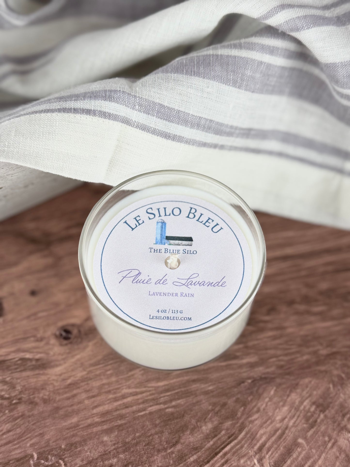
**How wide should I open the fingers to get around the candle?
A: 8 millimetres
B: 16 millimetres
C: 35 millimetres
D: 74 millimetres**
D

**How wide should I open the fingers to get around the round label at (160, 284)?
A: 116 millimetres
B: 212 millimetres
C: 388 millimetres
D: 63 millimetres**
D

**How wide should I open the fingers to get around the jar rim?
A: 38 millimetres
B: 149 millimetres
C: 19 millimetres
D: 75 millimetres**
D

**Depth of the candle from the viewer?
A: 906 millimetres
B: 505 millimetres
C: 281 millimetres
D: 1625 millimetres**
C

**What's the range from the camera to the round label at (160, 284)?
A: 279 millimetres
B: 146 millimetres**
A

